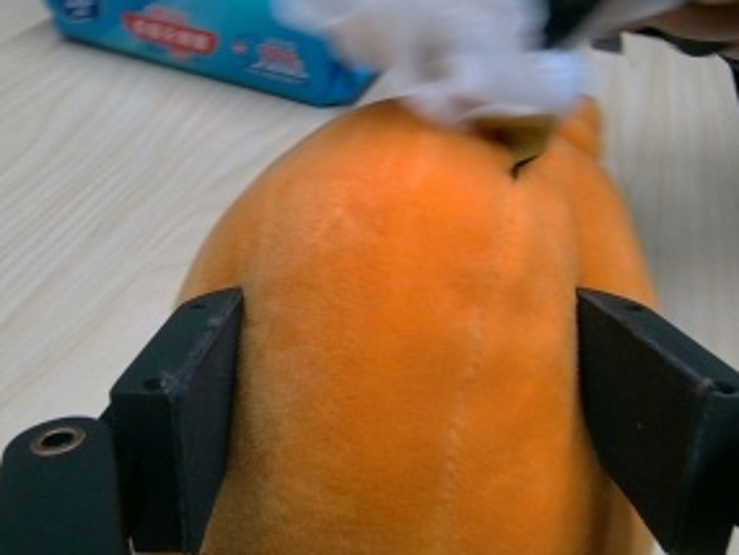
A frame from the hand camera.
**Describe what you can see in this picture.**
My two black gripper fingers are around an orange plush object on a pale wood-grain surface, while a blurry white cloth or wipe is held against its far end near a blue package.

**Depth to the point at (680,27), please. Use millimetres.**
The picture puts the point at (680,27) at a depth of 184 mm.

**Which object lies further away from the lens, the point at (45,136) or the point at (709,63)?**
Between the point at (45,136) and the point at (709,63), the greater distance from the camera belongs to the point at (709,63).

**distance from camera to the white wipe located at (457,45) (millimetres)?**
From where the picture was taken, the white wipe located at (457,45) is about 108 mm away.

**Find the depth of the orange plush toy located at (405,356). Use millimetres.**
The distance between the lens and the orange plush toy located at (405,356) is 79 mm.

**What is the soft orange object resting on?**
A pale wood-grain surface

